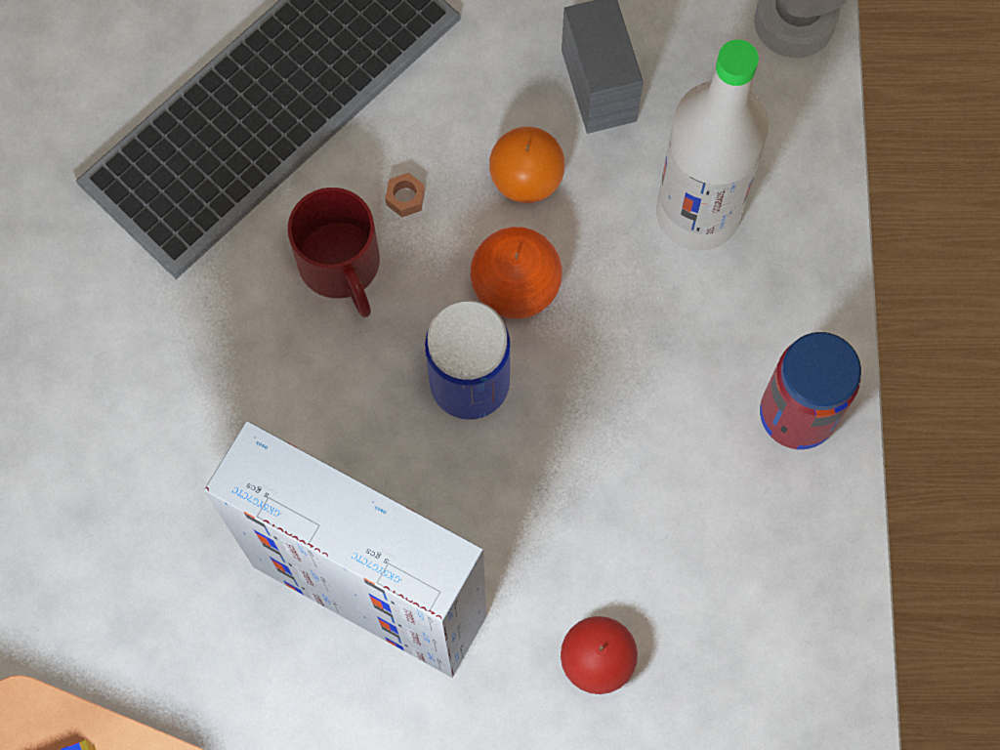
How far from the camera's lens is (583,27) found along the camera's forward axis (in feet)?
5.399

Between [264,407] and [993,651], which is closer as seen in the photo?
[264,407]

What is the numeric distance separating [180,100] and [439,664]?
568 mm

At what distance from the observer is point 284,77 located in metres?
1.706

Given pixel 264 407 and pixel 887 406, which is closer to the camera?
pixel 264 407

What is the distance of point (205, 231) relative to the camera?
1.664m

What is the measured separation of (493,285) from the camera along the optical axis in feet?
5.237

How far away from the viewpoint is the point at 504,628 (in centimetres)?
157.3

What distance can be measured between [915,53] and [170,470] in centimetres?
148.5

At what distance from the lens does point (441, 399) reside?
1.594 m

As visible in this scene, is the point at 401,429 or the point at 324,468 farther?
the point at 401,429

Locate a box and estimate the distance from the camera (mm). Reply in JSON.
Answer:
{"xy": [352, 548], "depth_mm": 1311}

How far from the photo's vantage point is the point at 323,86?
1.704 meters

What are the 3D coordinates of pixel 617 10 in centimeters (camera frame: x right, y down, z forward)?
(10.3, -32.0, 165.1)

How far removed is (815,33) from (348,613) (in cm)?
66.9

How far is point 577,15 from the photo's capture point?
164.9 cm

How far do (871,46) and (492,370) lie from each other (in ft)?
4.486

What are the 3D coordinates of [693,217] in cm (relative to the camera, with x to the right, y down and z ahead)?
(16.5, -13.4, 160.2)
